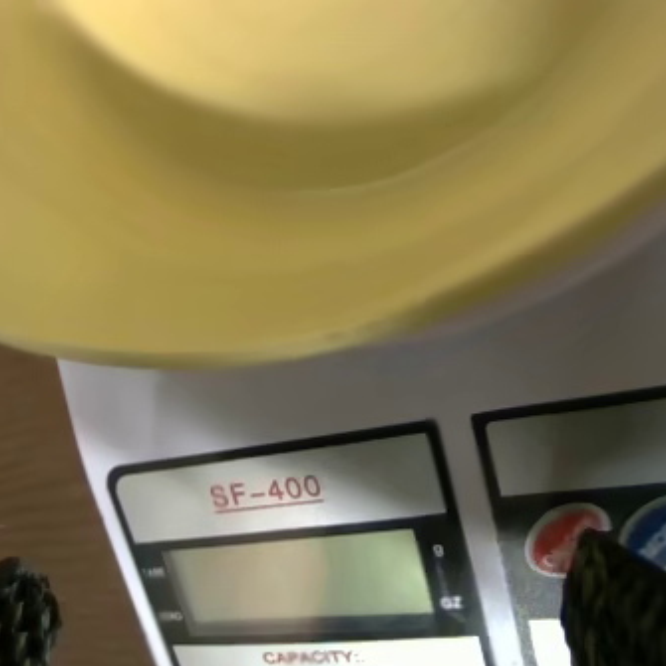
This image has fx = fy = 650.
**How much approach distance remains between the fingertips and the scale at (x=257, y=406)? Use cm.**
3.0

